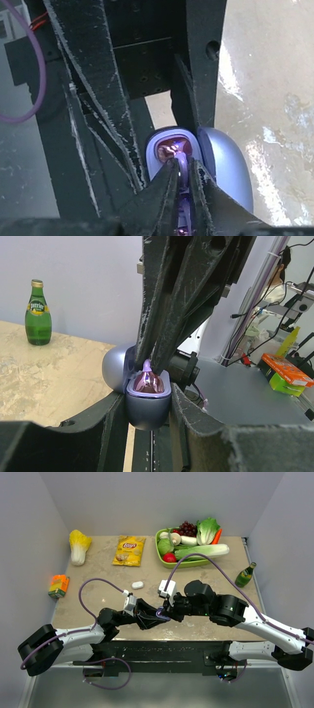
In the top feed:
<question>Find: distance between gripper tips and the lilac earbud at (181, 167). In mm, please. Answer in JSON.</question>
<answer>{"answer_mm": 2}</answer>
